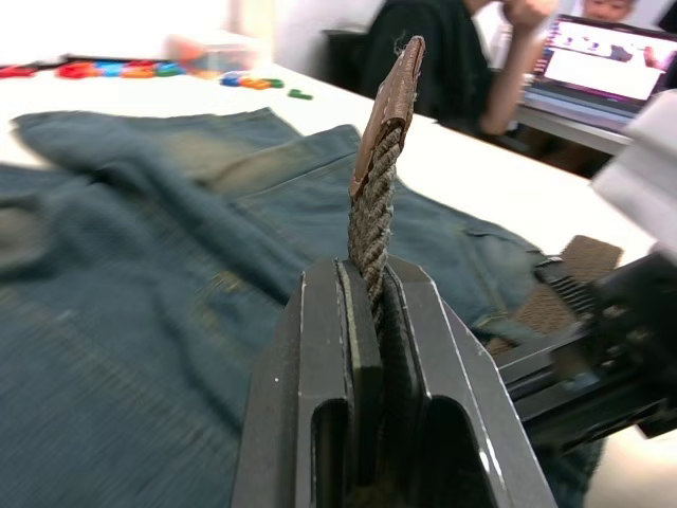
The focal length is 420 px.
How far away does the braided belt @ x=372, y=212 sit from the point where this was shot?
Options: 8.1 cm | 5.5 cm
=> 8.1 cm
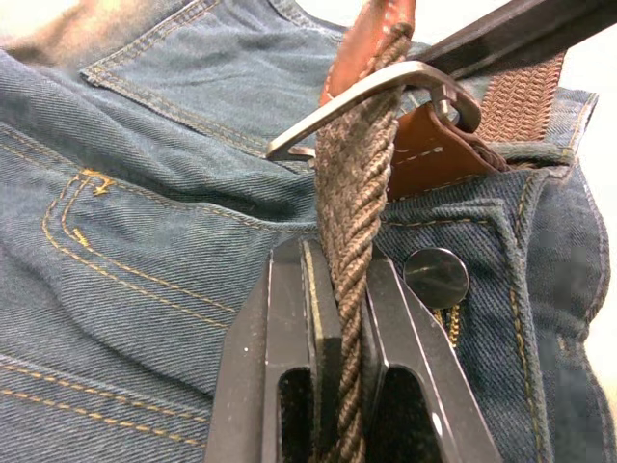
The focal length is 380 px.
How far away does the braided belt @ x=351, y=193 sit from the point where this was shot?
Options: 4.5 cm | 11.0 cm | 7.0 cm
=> 7.0 cm
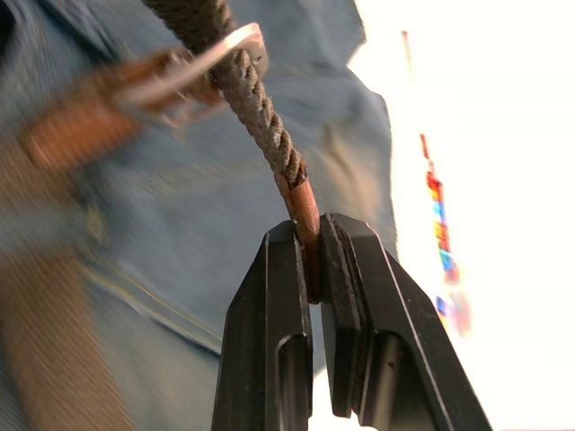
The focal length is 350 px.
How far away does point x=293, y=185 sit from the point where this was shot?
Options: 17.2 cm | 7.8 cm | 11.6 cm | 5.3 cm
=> 7.8 cm
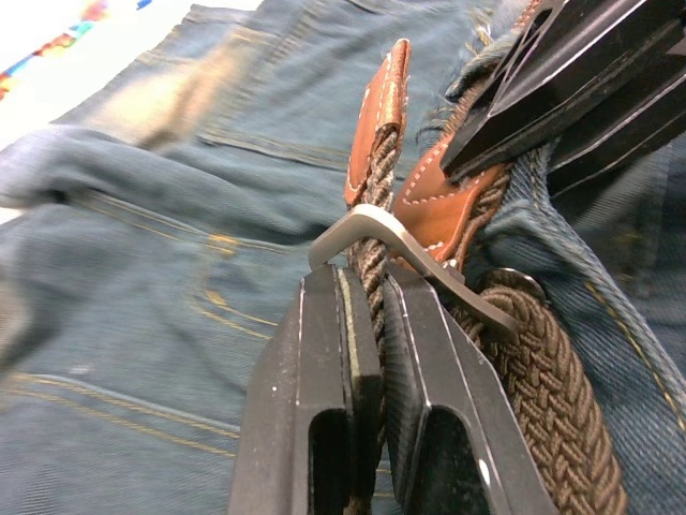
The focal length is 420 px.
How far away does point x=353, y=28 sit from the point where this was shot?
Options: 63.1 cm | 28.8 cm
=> 28.8 cm
